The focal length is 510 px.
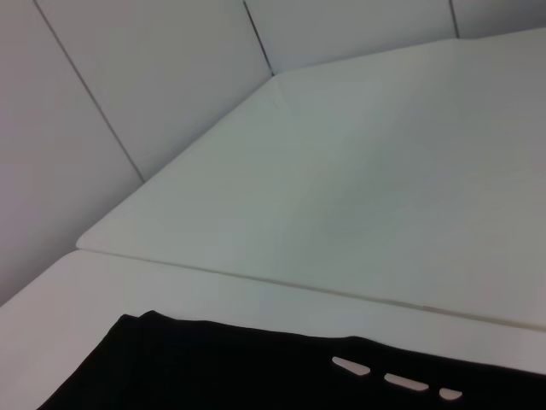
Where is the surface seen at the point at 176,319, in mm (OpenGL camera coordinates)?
(-105, -116, -532)

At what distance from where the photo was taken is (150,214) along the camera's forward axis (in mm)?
788

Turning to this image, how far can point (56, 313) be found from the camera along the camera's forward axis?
0.65 metres

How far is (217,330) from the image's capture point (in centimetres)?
48.9

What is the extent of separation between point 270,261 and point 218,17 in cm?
64.4

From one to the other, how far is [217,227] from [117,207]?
27.6 centimetres

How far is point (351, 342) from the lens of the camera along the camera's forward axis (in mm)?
412

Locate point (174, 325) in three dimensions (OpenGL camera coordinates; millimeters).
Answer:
(-104, -119, -521)

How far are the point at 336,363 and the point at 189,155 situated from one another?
2.031 feet

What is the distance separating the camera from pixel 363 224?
542 millimetres

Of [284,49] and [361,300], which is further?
[284,49]

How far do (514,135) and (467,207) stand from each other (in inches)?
5.21

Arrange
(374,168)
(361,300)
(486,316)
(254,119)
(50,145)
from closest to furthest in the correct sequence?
(486,316) → (361,300) → (374,168) → (50,145) → (254,119)

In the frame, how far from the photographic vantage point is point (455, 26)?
34.42 inches

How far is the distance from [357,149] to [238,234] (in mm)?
199

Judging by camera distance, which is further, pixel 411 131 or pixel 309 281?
pixel 411 131

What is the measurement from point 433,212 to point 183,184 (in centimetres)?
44.5

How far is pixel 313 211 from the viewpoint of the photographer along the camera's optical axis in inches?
23.73

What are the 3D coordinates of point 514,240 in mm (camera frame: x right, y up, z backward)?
(198, -29, -438)

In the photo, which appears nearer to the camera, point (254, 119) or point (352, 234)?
point (352, 234)

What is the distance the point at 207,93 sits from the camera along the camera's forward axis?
3.359ft

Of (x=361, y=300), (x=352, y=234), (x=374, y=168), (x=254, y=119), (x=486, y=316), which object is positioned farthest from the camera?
(x=254, y=119)

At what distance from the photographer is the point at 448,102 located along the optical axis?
2.298ft
